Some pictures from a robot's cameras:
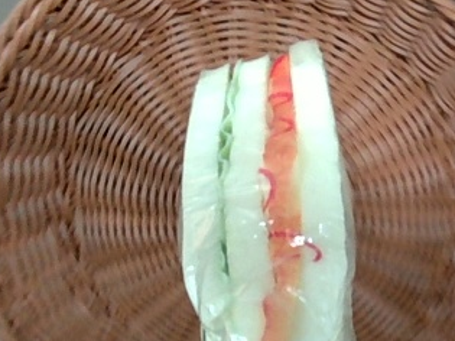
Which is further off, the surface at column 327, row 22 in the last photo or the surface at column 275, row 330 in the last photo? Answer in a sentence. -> That's the surface at column 327, row 22 in the last photo.
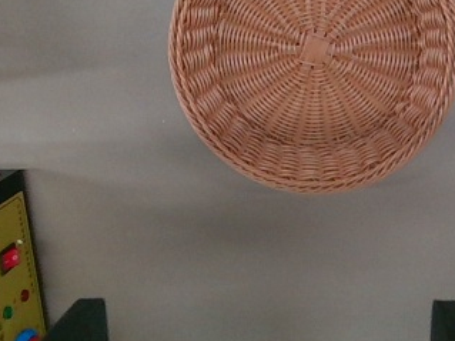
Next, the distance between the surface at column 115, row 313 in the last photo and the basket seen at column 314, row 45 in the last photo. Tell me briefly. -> They're about 41.4cm apart.
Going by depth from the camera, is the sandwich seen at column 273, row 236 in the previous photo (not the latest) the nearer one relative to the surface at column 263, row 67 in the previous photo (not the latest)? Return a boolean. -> True
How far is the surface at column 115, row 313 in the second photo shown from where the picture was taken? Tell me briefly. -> Approximately 73.0cm.
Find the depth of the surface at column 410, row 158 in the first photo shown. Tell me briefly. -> It's about 28.6cm away.
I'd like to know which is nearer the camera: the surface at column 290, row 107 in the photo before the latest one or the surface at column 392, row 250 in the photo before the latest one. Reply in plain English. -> Should be the surface at column 290, row 107 in the photo before the latest one.
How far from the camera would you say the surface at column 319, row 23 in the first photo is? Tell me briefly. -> Roughly 28.8cm from the viewpoint.
